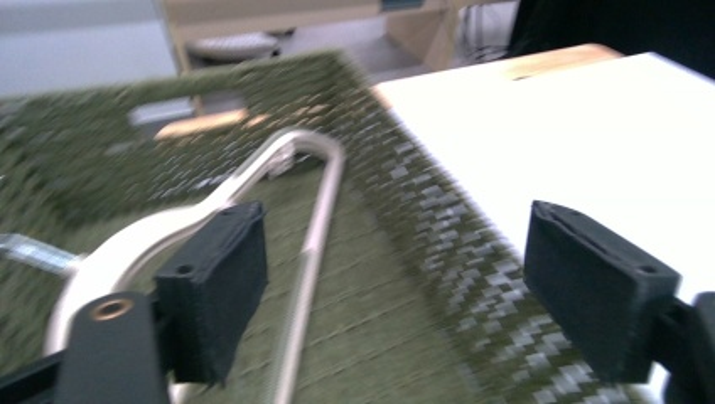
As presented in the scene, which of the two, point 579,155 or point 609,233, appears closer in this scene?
point 609,233

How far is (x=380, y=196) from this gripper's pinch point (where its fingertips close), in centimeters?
19.2

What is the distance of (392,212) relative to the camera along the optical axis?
29.2 centimetres

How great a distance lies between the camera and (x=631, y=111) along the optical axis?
496 millimetres

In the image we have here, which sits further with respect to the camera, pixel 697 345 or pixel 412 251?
pixel 412 251

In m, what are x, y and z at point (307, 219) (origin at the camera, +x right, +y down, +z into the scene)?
(-0.045, 0.016, 0.328)

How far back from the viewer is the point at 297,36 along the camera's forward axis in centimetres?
209.3

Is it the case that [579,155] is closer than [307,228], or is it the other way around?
[307,228]

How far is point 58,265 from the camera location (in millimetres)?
199

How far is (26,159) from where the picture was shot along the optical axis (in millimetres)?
267

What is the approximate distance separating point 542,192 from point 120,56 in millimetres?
1313

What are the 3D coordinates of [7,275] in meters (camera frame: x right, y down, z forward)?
(-0.210, 0.044, 0.218)

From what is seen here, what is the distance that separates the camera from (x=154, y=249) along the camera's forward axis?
0.711 feet

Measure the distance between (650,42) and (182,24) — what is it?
1449mm

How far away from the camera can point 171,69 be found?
126.6 centimetres

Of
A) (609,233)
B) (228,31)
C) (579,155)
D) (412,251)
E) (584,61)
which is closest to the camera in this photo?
(609,233)

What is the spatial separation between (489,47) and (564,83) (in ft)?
5.21

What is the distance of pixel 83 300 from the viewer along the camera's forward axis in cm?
18.3

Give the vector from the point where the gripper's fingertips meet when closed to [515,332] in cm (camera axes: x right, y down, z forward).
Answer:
(7.0, 5.9, 7.1)

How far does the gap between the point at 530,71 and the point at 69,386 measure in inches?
27.42

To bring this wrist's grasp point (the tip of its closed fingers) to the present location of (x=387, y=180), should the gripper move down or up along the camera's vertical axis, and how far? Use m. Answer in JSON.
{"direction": "up", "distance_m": 0.024}

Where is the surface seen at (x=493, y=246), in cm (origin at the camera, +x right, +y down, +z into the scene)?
(6.8, 2.2, 18.3)

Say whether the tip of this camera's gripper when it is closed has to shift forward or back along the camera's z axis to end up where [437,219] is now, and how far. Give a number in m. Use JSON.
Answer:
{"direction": "forward", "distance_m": 0.114}

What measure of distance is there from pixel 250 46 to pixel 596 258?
1.91 m

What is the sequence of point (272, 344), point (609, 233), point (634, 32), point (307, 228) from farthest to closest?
point (634, 32) → point (307, 228) → point (272, 344) → point (609, 233)

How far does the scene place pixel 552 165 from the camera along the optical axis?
406 mm

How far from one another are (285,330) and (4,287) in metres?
0.17
